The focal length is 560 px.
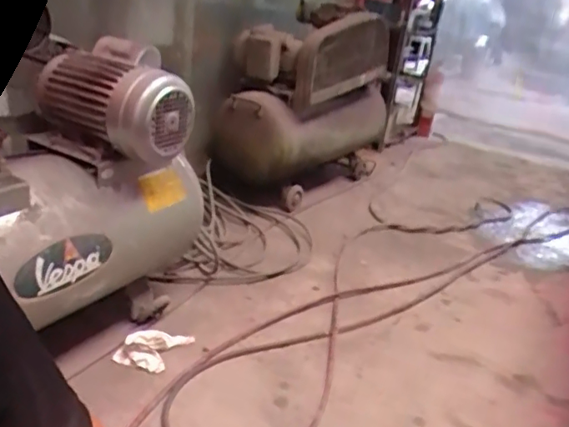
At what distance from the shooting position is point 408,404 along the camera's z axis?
1.24 m

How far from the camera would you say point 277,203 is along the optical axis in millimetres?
2066

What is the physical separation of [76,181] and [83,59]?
27.1 centimetres

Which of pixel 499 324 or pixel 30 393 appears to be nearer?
pixel 30 393

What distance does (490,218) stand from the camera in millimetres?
2343

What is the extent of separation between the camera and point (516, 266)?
1872mm

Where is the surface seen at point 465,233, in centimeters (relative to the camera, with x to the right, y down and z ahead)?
(64.4, 7.3, 199.2)

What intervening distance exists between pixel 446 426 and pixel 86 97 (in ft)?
3.31

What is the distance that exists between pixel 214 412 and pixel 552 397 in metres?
0.78

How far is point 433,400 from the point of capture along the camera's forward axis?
1260 millimetres

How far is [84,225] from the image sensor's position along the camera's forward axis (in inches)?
43.15

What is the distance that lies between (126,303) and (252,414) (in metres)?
0.44

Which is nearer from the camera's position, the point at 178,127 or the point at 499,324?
the point at 178,127

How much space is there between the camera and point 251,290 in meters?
1.58

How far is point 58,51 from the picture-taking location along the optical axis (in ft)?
4.11

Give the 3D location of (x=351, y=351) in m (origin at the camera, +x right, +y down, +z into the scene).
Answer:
(0.166, 0.341, 1.381)

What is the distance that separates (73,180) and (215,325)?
20.44 inches

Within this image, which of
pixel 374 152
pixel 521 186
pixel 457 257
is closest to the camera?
pixel 457 257

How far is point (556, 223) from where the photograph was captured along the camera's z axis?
85.54 inches

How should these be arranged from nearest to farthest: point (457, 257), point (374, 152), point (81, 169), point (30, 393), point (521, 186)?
point (30, 393), point (81, 169), point (457, 257), point (521, 186), point (374, 152)

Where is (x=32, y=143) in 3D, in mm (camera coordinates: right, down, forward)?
(-543, -152, 1202)

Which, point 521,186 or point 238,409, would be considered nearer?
point 238,409

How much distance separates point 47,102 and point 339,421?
923 mm
